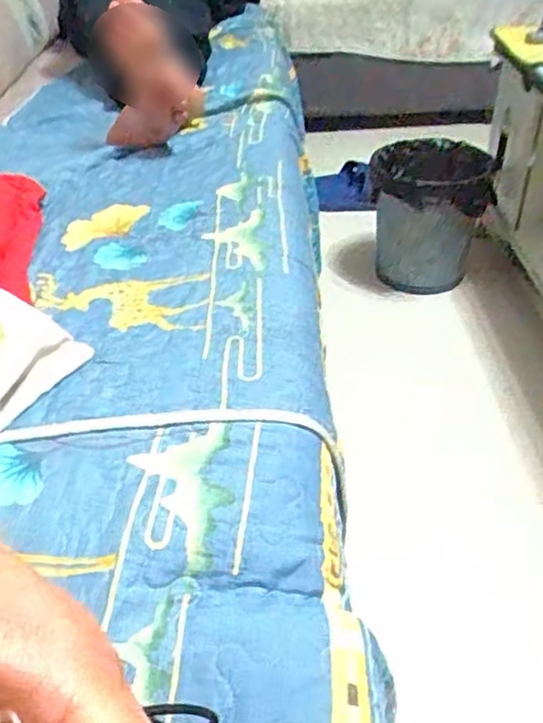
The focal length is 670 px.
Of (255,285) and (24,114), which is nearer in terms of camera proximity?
(255,285)

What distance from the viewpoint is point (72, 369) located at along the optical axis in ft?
2.040

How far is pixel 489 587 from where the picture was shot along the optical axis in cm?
126.3

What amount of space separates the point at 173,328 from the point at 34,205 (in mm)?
355

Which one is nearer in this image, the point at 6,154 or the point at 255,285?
the point at 255,285

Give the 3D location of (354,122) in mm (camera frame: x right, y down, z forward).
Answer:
(265, -764, 2146)

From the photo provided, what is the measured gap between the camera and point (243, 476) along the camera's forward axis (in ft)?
1.700

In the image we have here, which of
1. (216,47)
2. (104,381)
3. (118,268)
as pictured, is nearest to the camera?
(104,381)

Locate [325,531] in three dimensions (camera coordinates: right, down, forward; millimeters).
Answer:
(41, 130, 512)

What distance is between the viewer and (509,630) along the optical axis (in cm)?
124.1

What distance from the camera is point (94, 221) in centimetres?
86.1

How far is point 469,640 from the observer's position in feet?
4.118

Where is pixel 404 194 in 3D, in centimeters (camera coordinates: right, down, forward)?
(26.8, -33.8, 135.9)

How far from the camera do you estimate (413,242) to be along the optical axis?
143.3 centimetres

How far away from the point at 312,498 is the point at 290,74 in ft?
4.394

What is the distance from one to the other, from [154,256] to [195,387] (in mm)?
257

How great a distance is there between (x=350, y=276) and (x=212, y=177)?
2.065ft

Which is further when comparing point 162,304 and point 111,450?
point 162,304

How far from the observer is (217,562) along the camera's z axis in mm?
468

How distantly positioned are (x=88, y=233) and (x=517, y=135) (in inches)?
36.70

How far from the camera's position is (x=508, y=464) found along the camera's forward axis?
4.167ft

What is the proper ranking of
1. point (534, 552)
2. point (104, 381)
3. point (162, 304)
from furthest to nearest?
point (534, 552) → point (162, 304) → point (104, 381)

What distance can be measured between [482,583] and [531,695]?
0.202m
